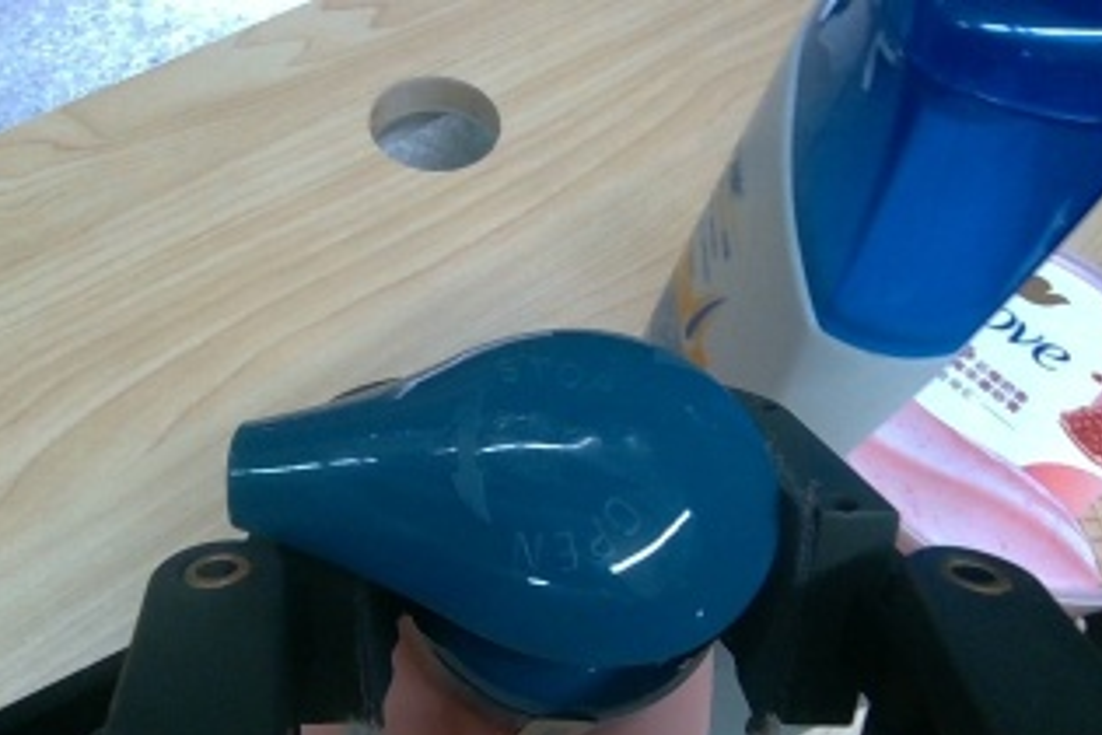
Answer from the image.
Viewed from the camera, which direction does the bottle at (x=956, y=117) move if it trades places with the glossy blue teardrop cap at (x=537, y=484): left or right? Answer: left
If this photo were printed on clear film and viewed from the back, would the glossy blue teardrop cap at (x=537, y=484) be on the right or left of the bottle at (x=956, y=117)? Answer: right
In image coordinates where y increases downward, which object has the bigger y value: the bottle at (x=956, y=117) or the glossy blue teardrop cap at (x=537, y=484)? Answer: the glossy blue teardrop cap
